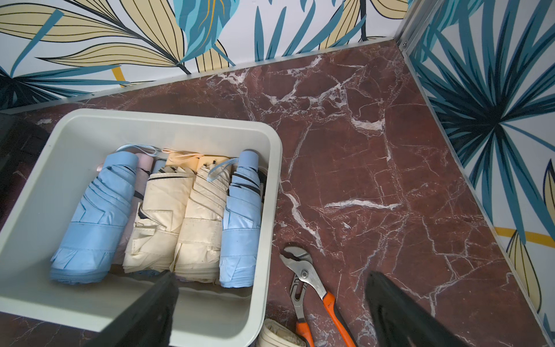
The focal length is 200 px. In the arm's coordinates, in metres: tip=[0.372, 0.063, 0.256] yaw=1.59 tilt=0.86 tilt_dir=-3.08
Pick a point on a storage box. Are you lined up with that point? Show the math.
Storage box: at (218, 316)
Going straight down, the gripper lands at: (281, 265)
Offset right in the picture ≈ -0.067 m
Offset up in the picture ≈ -0.044 m
Picture right, in the arm's axes = (cos(yaw), sin(yaw)) = (cos(1.59), sin(1.59)) = (-0.019, 1.000)
Picture up, in the arm's axes = (-sin(yaw), cos(yaw)) = (-1.000, -0.019)
Move = offset right × picture right + offset up × picture up = -0.067 × (-0.019, 1.000) + (-0.044) × (-1.000, -0.019) = (0.045, -0.066) m
Goal = tip + move = (0.372, 0.063) + (0.045, -0.066) = (0.417, -0.003) m
Length of the move = √(0.045² + (-0.066)²) = 0.080 m
Lined up (within 0.02 m)? 0.080 ≥ 0.02, so no
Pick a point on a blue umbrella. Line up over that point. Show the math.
Blue umbrella: at (81, 259)
Going straight down, the gripper lands at: (281, 265)
Offset right in the picture ≈ -0.233 m
Offset up in the picture ≈ 0.007 m
Picture right, in the arm's axes = (cos(yaw), sin(yaw)) = (cos(1.59), sin(1.59)) = (-0.019, 1.000)
Picture up, in the arm's axes = (-sin(yaw), cos(yaw)) = (-1.000, -0.019)
Move = offset right × picture right + offset up × picture up = -0.233 × (-0.019, 1.000) + 0.007 × (-1.000, -0.019) = (-0.003, -0.233) m
Goal = tip + move = (0.372, 0.063) + (-0.003, -0.233) = (0.369, -0.170) m
Length of the move = √((-0.003)² + (-0.233)²) = 0.233 m
Lined up before moving (within 0.02 m)? 0.233 ≥ 0.02, so no
